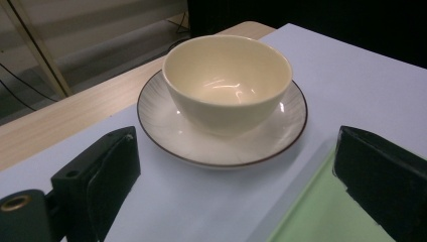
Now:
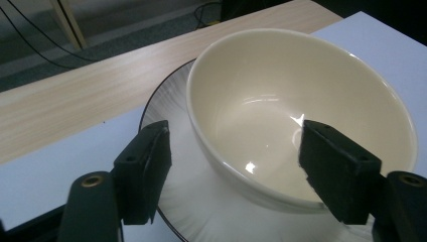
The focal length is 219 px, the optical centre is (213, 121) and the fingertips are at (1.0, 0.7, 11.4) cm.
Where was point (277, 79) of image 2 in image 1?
[223, 67]
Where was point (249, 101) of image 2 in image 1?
[206, 84]
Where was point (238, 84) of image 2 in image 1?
[197, 74]
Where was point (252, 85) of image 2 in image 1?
[207, 74]
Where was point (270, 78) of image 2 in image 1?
[218, 67]
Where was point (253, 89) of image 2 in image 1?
[208, 75]
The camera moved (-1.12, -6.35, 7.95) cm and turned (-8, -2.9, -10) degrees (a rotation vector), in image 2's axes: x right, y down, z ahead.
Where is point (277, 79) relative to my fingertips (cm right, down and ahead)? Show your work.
Match in image 1: (223, 67)
Lens distortion: small
Without the rotation = (223, 67) rotated by (8, 2.9, 10) degrees = (247, 37)
Disparity in y = 37 − 79 = -42 px
Pixels from centre = 37 − 121 = -84 px
Depth = (focal length × move down − pixels from centre × move ahead) / disparity = (219 × (-6.35) − (-84) × 7.95) / (-42) = (-1390.65 − (-667.8)) / (-42) = -722.85 / (-42) = 17.2 cm
Right of the camera = (x − centre x) × depth / focal length = (277 − 213) × 17.2 / 219 = 5.0 cm
Down from the camera = (y − centre y) × depth / focal length = (79 − 121) × 17.2 / 219 = -3.3 cm
Offset = (right, down, depth) − fingertips = (5.0, -3.3, 17.2) − (1.0, 0.7, 11.4) = (4.0, -4.0, 5.8) cm
Between the fingers? no
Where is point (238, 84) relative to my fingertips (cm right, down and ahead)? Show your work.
Match in image 1: (197, 74)
Lens distortion: small
Without the rotation = (197, 74) rotated by (8, 2.9, 10) degrees = (219, 40)
Disparity in y = 40 − 84 = -44 px
Pixels from centre = 40 − 121 = -81 px
Depth = (focal length × move down − pixels from centre × move ahead) / disparity = (219 × (-6.35) − (-81) × 7.95) / (-44) = (-1390.65 − (-643.95)) / (-44) = -746.7 / (-44) = 17.0 cm
Right of the camera = (x − centre x) × depth / focal length = (238 − 213) × 17.0 / 219 = 1.9 cm
Down from the camera = (y − centre y) × depth / focal length = (84 − 121) × 17.0 / 219 = -2.9 cm
Offset = (right, down, depth) − fingertips = (1.9, -2.9, 17.0) − (1.0, 0.7, 11.4) = (0.9, -3.6, 5.6) cm
Between the fingers? no
